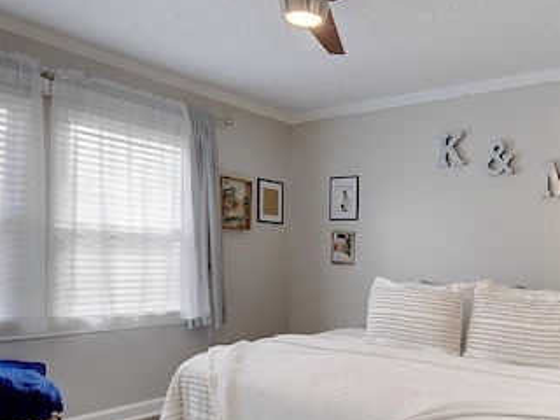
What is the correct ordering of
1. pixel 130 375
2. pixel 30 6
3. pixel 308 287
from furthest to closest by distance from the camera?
pixel 308 287, pixel 130 375, pixel 30 6

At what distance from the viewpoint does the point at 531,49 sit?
3.08m

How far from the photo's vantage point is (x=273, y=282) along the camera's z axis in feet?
15.6

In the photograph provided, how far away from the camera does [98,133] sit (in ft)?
12.0

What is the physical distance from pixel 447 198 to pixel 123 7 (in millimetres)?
2428

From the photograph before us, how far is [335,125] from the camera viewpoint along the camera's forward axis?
464 centimetres

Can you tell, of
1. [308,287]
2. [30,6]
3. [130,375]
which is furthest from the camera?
[308,287]

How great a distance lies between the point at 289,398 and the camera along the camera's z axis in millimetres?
2088

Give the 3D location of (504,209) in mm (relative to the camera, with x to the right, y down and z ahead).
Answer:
(1589, -9, 3532)

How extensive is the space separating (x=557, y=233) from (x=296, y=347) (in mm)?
1902

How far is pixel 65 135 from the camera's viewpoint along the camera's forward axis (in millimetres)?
3507

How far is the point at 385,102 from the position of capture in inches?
168

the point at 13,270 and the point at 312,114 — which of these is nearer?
the point at 13,270

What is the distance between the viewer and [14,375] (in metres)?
2.89

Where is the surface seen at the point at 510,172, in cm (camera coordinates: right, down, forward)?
(161, -27, 352)

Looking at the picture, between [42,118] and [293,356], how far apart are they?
208 cm

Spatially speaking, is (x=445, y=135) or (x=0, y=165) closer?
(x=0, y=165)

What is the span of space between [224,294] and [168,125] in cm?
135

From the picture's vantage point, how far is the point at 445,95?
391 centimetres

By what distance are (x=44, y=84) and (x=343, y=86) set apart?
6.44 feet

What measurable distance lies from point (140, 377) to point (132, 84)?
2.03 m

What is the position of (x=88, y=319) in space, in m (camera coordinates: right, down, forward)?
(-1.19, 0.70, 3.55)

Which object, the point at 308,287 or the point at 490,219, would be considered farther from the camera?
the point at 308,287
